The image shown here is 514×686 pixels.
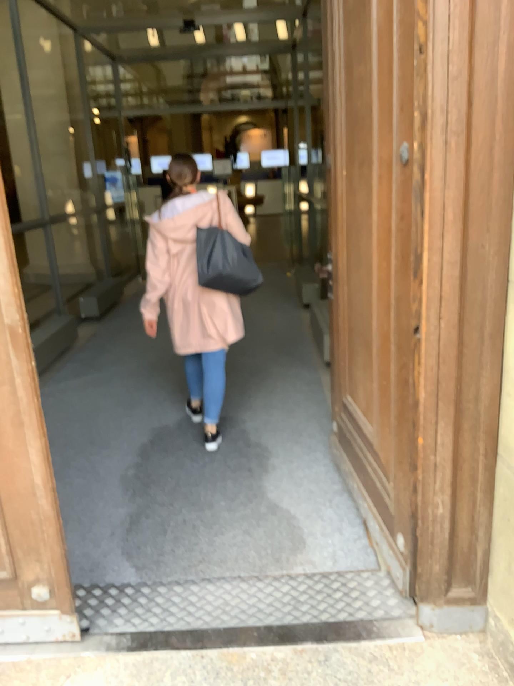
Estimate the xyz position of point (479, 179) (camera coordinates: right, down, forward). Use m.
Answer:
(0.56, -0.41, 1.47)

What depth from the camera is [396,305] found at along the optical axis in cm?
180

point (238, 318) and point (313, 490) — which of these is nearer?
point (313, 490)

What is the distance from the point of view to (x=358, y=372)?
7.62ft

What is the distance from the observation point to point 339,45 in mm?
2150

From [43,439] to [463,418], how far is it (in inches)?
48.3

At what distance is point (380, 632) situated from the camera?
186cm

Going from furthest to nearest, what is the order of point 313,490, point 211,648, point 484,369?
point 313,490 → point 211,648 → point 484,369

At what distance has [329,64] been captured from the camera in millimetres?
2332

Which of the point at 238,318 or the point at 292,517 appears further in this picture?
the point at 238,318

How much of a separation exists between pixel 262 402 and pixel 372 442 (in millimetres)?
1721

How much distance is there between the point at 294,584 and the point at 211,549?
1.36 ft

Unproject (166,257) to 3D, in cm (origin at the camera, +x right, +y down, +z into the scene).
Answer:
(-48, -44, 301)

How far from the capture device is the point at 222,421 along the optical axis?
361 centimetres

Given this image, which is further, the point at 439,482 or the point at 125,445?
the point at 125,445

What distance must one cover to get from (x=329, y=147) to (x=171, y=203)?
96cm

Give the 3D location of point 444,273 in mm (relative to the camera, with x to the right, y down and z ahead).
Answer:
(494, -179, 1528)

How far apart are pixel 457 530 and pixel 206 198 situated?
6.65ft

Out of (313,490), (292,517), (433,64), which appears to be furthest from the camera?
(313,490)

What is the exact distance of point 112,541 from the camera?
248 cm

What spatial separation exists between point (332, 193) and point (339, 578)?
1570 mm

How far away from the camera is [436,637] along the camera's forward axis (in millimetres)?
1828

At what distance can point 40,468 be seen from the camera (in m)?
1.70
